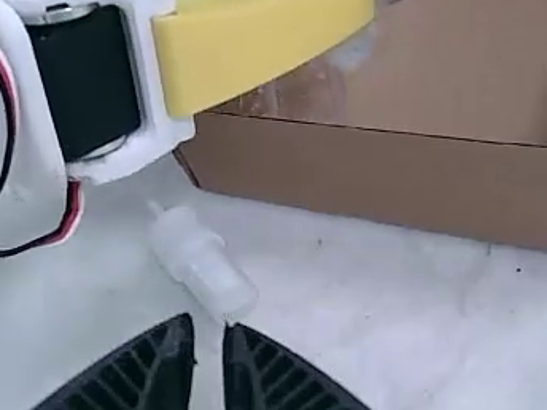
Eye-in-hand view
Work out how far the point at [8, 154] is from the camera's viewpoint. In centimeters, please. 16.0 cm.
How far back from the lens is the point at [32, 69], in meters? 0.154 m.
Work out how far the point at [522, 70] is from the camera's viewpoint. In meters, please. 0.270 m.
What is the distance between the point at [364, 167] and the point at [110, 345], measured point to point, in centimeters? 10.7 cm.
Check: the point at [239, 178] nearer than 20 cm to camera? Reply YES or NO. NO.
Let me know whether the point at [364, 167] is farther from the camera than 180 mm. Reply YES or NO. YES.
